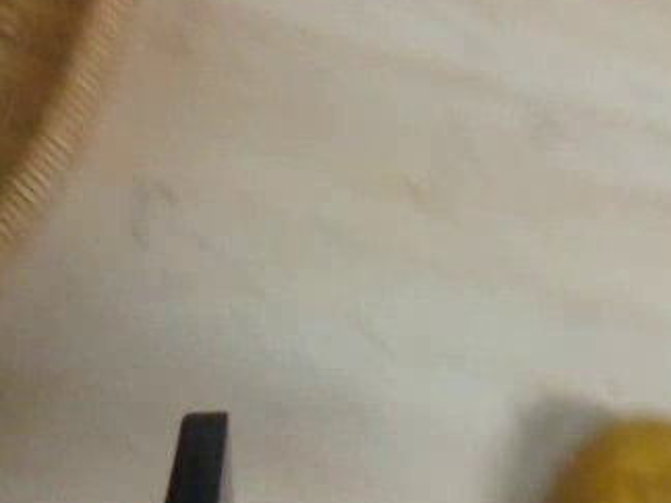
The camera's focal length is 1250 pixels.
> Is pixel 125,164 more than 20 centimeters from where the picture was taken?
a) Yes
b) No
a
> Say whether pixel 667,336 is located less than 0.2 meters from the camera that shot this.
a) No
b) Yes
a
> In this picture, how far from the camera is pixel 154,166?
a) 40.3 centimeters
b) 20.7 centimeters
a
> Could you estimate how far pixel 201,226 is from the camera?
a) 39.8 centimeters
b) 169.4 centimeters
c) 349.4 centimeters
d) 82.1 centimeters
a
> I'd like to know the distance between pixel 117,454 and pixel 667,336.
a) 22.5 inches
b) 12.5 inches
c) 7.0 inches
c
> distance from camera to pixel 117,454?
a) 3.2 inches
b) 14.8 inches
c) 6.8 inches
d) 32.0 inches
b
